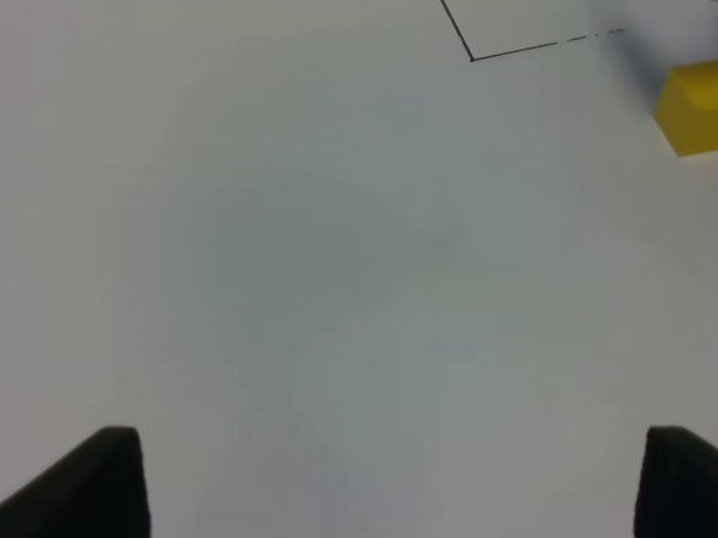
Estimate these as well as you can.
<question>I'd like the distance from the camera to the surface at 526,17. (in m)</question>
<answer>approx. 0.560 metres</answer>
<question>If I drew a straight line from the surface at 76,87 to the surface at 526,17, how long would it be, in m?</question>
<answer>approx. 0.330 metres</answer>
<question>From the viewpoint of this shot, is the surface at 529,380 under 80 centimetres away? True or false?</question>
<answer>true</answer>
